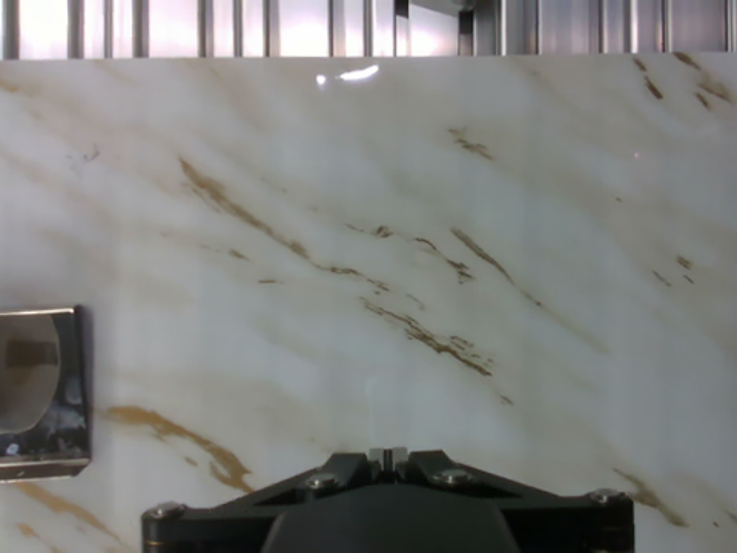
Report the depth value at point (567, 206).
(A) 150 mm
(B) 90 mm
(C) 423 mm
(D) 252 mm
(C) 423 mm
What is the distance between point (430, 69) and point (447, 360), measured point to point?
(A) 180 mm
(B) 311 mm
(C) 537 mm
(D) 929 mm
(A) 180 mm
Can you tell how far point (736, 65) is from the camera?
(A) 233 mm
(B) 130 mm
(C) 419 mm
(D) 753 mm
(C) 419 mm
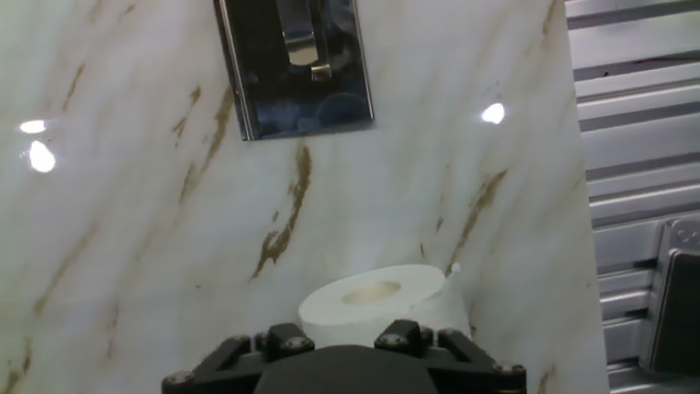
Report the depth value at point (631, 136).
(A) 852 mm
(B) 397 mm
(B) 397 mm
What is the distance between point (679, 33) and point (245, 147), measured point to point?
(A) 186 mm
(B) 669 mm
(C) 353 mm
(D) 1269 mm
(C) 353 mm
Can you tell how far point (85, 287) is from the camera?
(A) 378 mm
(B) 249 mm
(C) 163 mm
(A) 378 mm
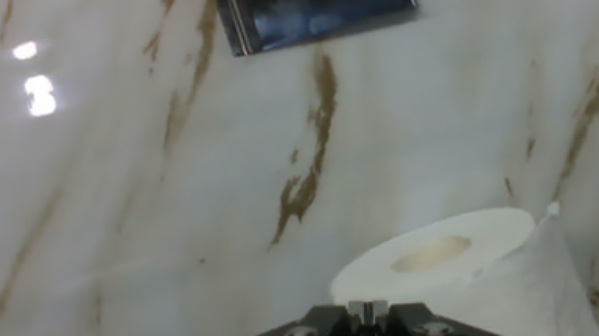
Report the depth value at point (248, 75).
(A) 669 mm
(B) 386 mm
(B) 386 mm
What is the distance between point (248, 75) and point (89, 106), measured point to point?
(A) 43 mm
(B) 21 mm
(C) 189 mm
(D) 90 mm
(D) 90 mm
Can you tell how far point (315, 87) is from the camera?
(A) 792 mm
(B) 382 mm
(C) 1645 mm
(B) 382 mm
